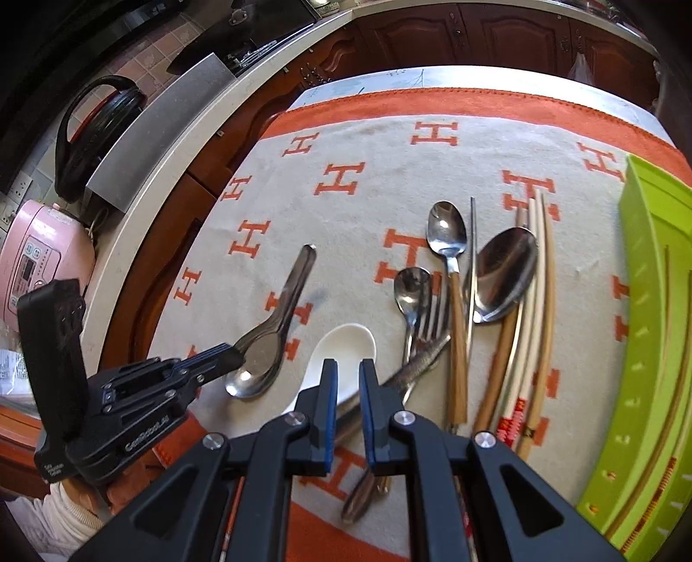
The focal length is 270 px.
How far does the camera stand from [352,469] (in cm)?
14.1

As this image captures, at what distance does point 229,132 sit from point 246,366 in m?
0.415

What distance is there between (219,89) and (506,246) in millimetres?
552

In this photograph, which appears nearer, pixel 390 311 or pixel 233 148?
pixel 390 311

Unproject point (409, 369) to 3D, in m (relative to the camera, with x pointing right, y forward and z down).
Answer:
(0.036, 0.146, 0.041)

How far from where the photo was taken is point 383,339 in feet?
0.547

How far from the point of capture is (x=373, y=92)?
303mm

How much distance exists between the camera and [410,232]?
18.7 cm

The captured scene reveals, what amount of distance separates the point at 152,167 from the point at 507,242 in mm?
484

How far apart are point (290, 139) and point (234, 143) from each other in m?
0.155

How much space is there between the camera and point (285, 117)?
36.6cm

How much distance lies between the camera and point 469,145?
0.641ft

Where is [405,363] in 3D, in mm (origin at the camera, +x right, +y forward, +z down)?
(35, 151, 39)

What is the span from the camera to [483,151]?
187mm

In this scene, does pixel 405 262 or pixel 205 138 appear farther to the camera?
pixel 205 138

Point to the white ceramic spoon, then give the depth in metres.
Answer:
(342, 346), 0.175 metres

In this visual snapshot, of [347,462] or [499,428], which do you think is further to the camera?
[347,462]

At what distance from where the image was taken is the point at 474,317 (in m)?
0.141
